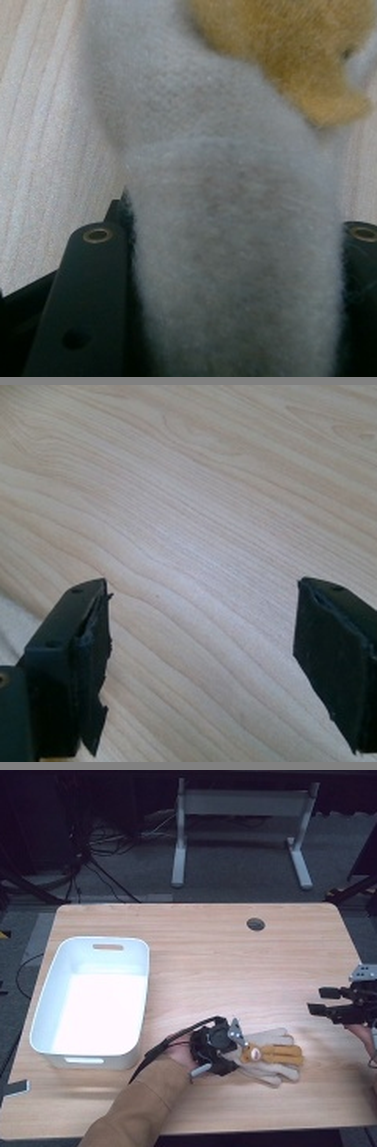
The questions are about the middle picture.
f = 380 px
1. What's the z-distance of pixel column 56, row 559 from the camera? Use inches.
Roughly 9.0 in.
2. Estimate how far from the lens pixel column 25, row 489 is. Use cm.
Close to 26.8 cm.
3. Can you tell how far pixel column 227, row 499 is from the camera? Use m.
About 0.243 m from the camera.
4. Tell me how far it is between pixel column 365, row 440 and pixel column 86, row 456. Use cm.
It's about 19.5 cm.
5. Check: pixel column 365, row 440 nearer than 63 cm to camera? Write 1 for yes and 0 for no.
1
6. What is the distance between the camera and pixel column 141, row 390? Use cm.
Looks like 32.0 cm.
